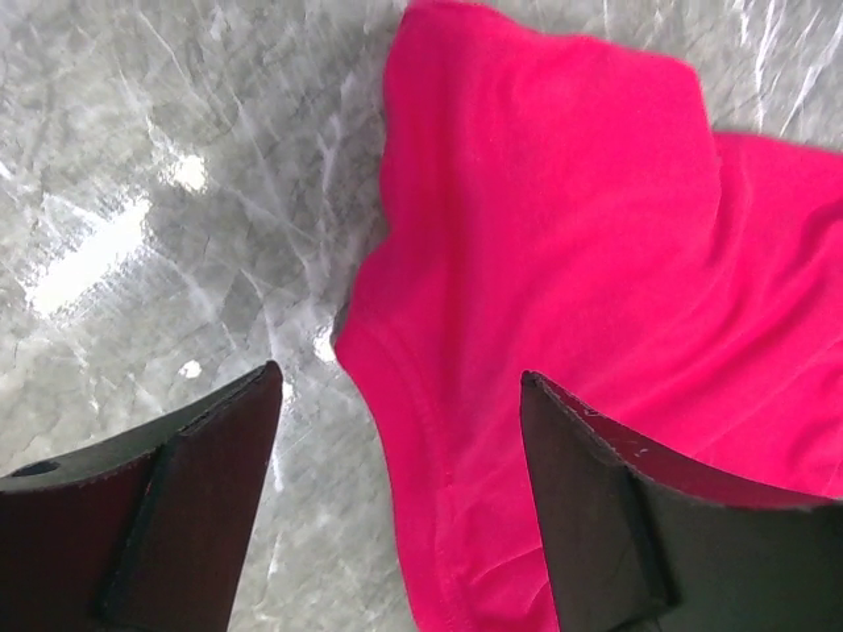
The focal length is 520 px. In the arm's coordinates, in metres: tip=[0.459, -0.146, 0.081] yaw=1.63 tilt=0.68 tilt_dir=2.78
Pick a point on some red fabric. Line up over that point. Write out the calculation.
Red fabric: pixel (615, 249)
Going straight down, the gripper lands at: (359, 324)
Error right in the picture ≈ 0.108 m
Error up in the picture ≈ 0.028 m
Picture right, in the arm's axes = (cos(yaw), sin(yaw)) = (cos(1.63), sin(1.63)) = (-0.059, 0.998)
Picture up, in the arm's axes = (-sin(yaw), cos(yaw)) = (-0.998, -0.059)
Move = error right × picture right + error up × picture up = 0.108 × (-0.059, 0.998) + 0.028 × (-0.998, -0.059) = (-0.034, 0.106) m
Goal = tip + move = (0.459, -0.146) + (-0.034, 0.106) = (0.425, -0.040) m
Distance to move = √((-0.034)² + 0.106²) = 0.111 m
Lined up already (within 0.02 m)? 0.111 ≥ 0.02, so no
